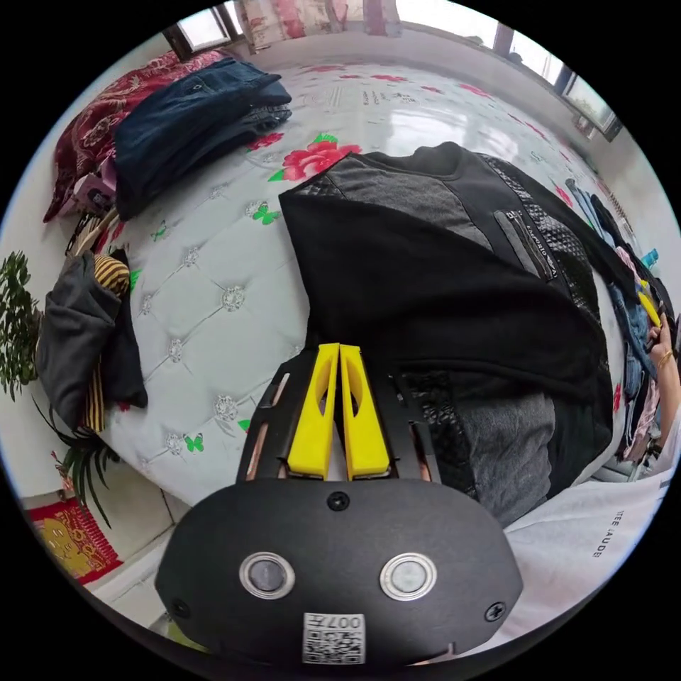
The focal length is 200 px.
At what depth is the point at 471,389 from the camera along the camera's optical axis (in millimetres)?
164

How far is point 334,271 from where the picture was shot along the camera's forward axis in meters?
0.174

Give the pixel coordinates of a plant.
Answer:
(18, 319)

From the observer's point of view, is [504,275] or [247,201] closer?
[504,275]

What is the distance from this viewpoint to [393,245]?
16.9 centimetres

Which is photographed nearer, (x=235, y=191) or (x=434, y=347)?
(x=434, y=347)

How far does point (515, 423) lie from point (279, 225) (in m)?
0.340

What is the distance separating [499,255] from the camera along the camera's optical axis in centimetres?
17.3

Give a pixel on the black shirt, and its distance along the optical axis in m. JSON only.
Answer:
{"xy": [440, 284], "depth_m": 0.161}

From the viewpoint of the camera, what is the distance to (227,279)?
203 mm

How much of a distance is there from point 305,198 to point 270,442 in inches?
9.12

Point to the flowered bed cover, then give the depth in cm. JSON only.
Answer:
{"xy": [206, 284], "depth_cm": 20.5}

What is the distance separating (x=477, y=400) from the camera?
0.535 feet

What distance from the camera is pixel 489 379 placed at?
6.32 inches

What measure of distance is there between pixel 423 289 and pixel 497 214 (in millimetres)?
184

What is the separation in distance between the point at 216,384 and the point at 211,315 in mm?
79

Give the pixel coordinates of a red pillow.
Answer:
(92, 128)

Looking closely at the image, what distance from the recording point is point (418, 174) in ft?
0.619

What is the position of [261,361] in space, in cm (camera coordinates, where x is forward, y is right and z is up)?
(19.2, -8.2, -1.6)

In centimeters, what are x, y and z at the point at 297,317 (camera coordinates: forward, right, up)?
(19.4, -4.4, 2.8)
